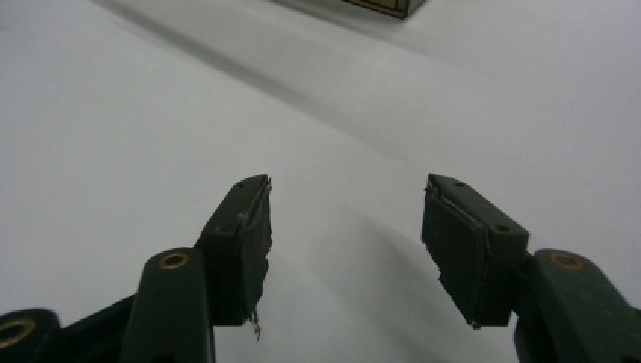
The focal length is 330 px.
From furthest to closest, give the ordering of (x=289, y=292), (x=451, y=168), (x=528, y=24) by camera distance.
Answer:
(x=528, y=24), (x=451, y=168), (x=289, y=292)

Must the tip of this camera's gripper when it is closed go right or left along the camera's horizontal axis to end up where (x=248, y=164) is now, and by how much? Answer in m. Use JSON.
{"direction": "left", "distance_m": 0.042}

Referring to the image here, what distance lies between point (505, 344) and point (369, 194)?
0.229 feet

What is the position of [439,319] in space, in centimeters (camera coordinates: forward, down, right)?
(11.1, 4.7, 4.0)

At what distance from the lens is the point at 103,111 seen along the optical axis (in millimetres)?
182

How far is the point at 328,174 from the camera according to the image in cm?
14.6

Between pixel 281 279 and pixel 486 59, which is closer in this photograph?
pixel 281 279

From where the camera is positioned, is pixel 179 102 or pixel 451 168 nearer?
pixel 451 168

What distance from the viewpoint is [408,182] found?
0.460 feet

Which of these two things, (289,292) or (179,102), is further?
(179,102)

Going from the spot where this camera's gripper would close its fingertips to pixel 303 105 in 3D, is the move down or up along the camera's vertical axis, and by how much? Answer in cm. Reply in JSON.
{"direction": "up", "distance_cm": 4.6}

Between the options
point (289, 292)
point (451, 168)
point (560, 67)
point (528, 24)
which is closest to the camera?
point (289, 292)

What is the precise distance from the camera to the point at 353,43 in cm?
19.4

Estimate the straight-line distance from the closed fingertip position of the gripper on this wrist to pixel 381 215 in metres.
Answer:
0.027

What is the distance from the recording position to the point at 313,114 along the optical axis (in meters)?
0.167

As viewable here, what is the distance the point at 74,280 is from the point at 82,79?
13.2 centimetres

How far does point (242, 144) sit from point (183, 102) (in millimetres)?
49

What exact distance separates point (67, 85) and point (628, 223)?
28.7 centimetres

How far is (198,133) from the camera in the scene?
0.167m

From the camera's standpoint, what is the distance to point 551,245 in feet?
0.394

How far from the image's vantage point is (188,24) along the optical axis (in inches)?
8.70

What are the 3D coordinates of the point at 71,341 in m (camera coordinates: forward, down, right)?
(0.056, 0.027, -0.042)

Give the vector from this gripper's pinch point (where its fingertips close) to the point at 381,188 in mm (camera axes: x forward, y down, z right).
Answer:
(27, -4, 17)

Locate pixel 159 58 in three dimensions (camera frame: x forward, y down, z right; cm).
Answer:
(20.4, -7.7, -10.0)

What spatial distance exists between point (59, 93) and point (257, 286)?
0.646 ft

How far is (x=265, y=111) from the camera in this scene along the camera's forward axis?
0.560 feet

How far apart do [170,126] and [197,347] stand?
5.84 inches
